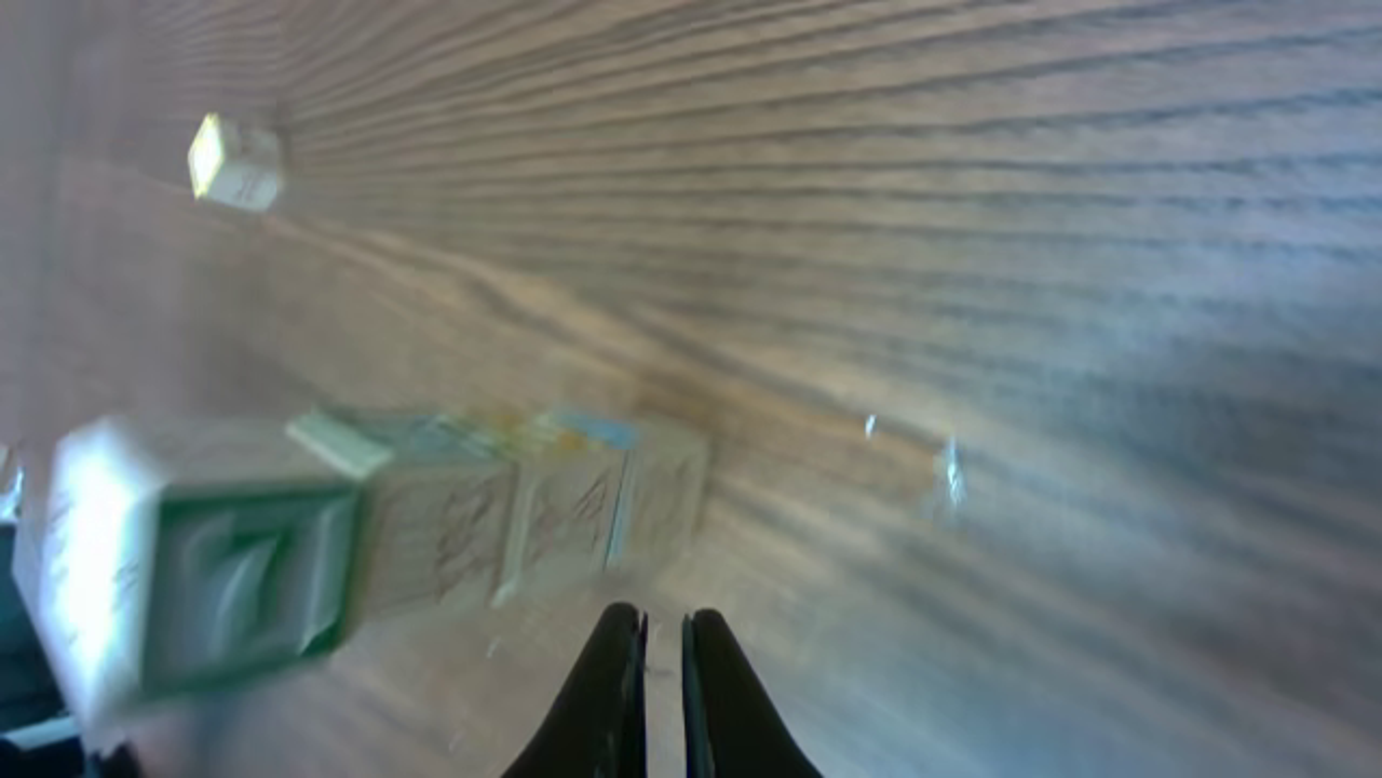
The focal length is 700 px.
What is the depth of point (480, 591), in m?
0.13
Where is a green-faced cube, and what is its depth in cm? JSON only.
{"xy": [199, 541], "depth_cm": 8.9}
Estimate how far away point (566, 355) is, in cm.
21.3
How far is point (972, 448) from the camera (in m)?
0.14
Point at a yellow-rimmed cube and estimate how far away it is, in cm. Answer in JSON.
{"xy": [238, 152], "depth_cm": 32.6}
